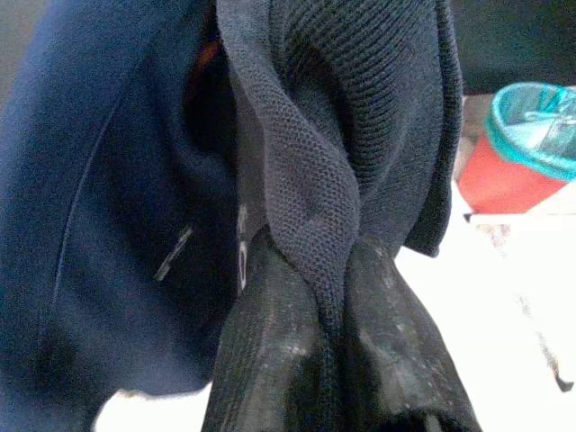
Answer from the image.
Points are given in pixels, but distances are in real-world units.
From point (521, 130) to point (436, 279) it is 37 cm.
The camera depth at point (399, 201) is 11 cm.
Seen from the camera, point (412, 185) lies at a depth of 11 cm.
